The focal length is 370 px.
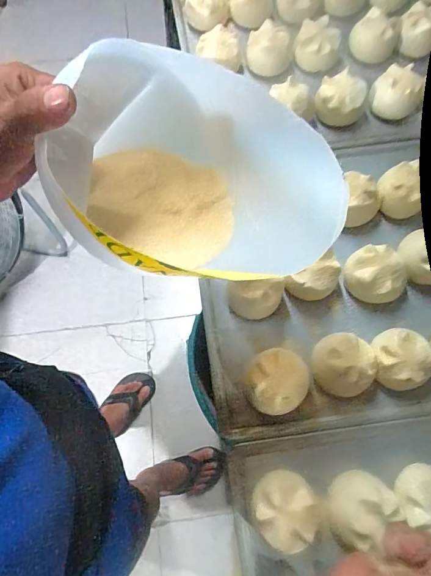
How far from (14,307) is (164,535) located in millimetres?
840

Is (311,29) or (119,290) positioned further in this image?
(119,290)

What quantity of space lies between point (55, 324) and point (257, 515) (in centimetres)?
104.5

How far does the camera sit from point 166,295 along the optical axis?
1.219m

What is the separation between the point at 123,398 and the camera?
1123 millimetres

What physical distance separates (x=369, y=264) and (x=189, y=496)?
0.923 meters

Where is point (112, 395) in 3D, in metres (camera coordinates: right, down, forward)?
(-0.310, 0.323, 1.124)

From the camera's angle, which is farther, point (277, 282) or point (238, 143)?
point (277, 282)

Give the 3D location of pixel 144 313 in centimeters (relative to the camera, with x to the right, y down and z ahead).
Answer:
(-22.7, 8.2, 121.0)

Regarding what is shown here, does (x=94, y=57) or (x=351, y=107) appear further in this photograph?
(x=351, y=107)

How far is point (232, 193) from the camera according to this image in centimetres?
33.4

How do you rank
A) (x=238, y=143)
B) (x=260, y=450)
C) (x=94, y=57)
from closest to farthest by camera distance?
1. (x=94, y=57)
2. (x=238, y=143)
3. (x=260, y=450)

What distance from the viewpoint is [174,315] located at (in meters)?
1.199

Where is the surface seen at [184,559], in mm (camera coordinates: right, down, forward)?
(-85, 732, 1014)

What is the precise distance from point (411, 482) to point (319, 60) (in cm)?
52.1

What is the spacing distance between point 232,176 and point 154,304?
0.918 metres

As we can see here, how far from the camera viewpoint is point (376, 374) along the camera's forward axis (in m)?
0.368

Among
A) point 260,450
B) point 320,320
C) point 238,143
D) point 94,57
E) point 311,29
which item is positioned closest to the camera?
point 94,57

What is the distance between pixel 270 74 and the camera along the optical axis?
1.752ft

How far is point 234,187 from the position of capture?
0.333 m

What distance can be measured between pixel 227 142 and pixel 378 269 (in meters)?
0.204

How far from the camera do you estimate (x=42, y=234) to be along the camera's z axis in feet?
4.075

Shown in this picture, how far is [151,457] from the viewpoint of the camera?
1.157 meters
